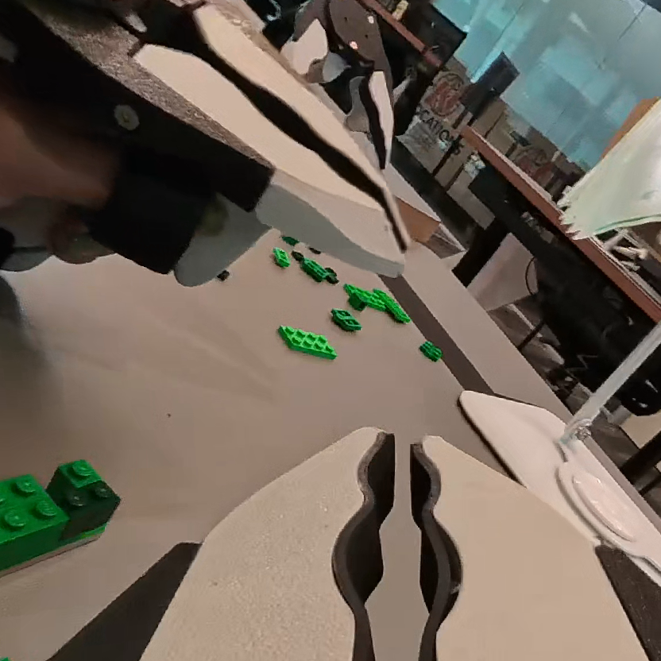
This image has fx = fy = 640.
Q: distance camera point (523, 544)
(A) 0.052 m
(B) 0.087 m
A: B
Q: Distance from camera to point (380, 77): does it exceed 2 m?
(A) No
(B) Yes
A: A
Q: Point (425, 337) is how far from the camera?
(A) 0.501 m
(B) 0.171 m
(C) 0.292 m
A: A
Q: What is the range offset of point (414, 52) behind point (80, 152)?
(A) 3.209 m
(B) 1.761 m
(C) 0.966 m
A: A
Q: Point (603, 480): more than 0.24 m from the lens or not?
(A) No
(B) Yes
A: B
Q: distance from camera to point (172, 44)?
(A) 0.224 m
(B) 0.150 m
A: A
